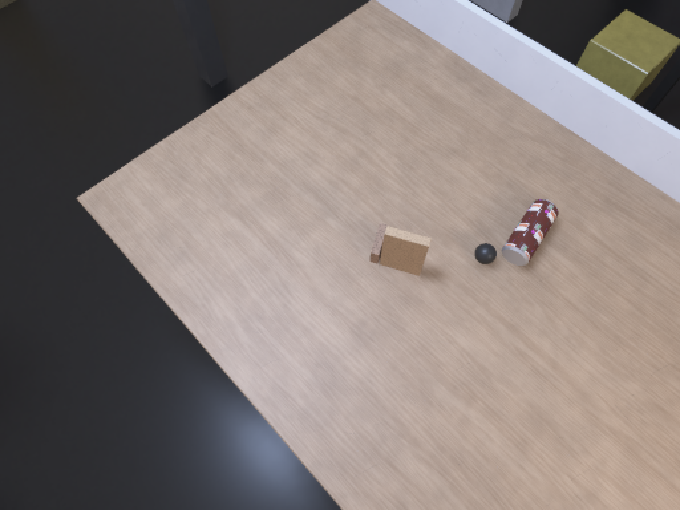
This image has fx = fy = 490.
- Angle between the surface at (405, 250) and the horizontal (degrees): 90
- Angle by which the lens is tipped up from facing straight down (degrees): 26
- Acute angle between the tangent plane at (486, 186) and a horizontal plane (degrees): 0
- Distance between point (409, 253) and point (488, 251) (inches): 6.2
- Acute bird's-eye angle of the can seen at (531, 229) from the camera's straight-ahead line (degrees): 38
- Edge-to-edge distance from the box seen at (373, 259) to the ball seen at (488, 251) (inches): 6.7
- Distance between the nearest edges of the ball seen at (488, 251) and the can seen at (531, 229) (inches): 0.5
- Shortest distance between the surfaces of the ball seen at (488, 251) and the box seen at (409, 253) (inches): 4.0
